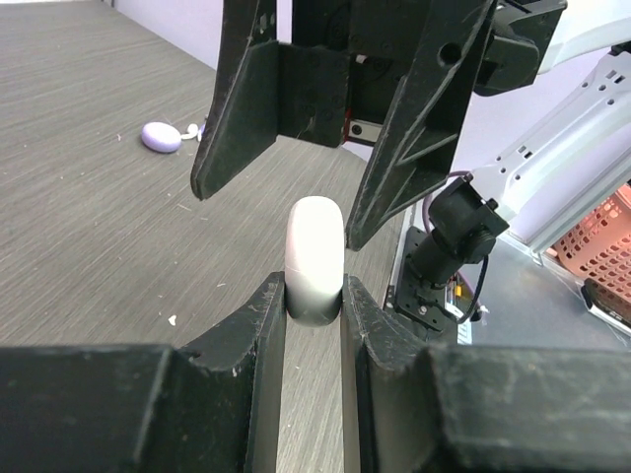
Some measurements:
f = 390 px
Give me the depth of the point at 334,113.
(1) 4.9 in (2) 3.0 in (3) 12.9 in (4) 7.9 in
4

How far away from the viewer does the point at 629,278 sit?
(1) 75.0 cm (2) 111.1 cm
1

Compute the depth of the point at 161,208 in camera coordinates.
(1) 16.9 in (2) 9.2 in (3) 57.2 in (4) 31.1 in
1

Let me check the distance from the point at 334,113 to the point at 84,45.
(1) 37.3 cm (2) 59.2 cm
2

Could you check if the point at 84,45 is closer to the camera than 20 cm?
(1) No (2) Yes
1

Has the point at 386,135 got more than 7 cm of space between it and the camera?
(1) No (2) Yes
2

